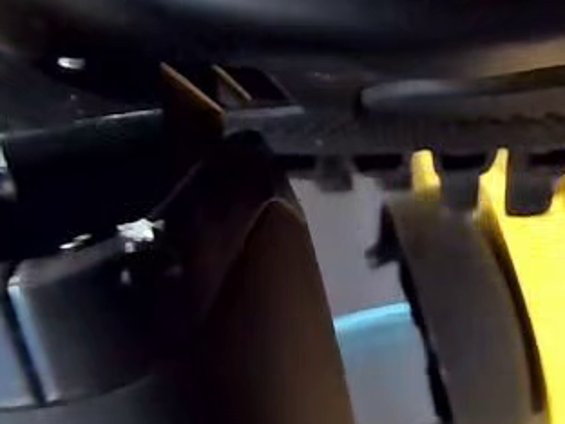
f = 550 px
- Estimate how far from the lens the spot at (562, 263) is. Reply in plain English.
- 13.0 centimetres.
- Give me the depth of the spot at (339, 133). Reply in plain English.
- About 7.1 centimetres from the camera.
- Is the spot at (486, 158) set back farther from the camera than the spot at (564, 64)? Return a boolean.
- true
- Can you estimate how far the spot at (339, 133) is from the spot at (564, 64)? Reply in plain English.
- Approximately 2.8 centimetres.
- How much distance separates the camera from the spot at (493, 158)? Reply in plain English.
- Looks like 8.9 centimetres.
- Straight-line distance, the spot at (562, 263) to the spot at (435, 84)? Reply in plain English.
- 9.3 centimetres
